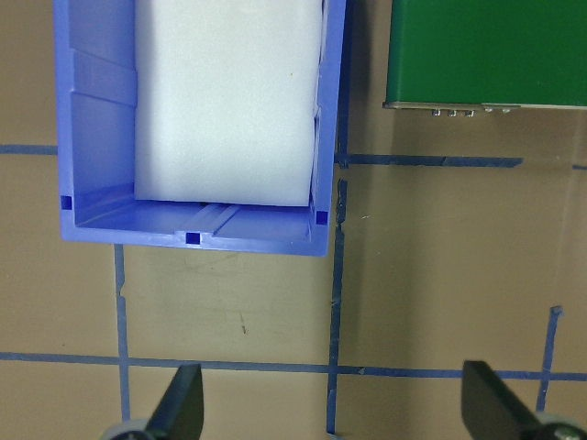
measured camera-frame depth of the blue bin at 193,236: 31.9 cm.
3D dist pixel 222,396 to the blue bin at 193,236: 26.5 cm.
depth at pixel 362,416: 49.5 cm.
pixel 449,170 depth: 44.1 cm.
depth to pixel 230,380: 49.4 cm.
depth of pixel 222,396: 49.8 cm.
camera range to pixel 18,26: 43.2 cm.
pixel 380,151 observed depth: 44.0 cm.
